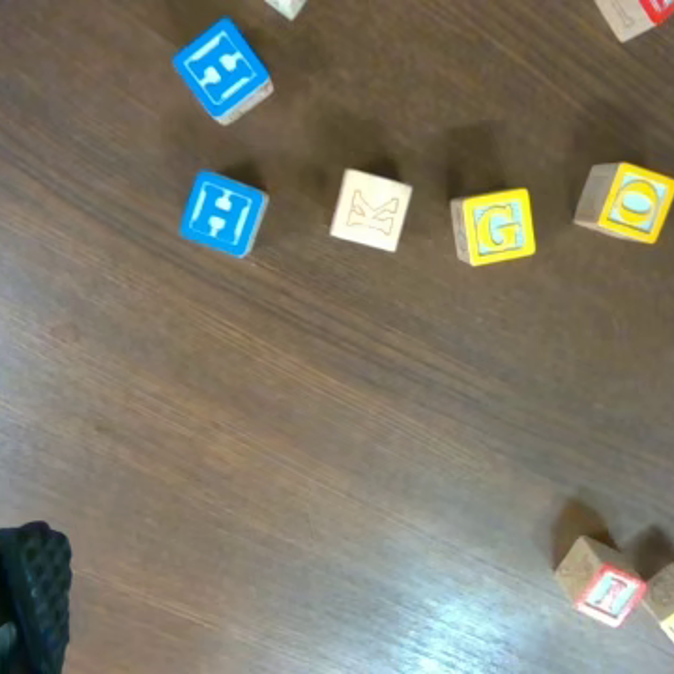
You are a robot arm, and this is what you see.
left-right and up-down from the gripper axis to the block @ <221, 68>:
Left: 6 centimetres; up: 6 centimetres
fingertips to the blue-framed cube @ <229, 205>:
Left: 6 centimetres; up: 1 centimetre; forward: 19 centimetres
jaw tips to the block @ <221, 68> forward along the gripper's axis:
21 centimetres
